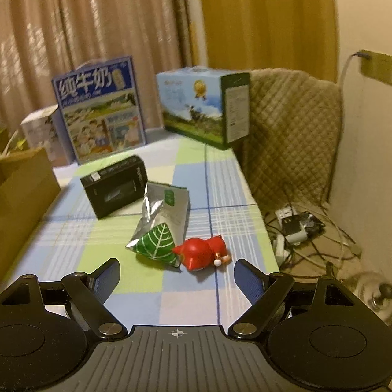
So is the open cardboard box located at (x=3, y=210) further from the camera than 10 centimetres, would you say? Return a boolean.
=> true
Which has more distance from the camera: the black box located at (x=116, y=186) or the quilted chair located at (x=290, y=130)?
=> quilted chair
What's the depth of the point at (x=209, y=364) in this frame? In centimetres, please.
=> 4.2
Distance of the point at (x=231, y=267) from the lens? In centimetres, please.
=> 31.7
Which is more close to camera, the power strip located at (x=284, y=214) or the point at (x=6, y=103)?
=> power strip located at (x=284, y=214)
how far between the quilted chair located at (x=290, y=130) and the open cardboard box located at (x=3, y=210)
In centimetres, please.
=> 86.5
